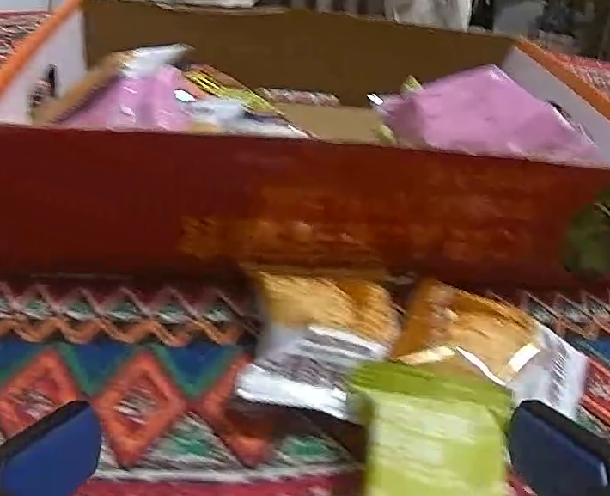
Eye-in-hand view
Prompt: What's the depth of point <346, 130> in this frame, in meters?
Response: The depth is 0.432 meters.

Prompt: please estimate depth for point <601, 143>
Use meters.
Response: 0.343 meters, roughly.

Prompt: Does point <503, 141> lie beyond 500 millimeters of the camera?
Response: no

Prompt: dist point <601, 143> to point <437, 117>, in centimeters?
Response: Straight line: 11.9 centimeters.

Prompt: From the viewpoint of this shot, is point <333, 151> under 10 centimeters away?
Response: no

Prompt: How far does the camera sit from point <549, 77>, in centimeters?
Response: Around 40.6 centimeters.

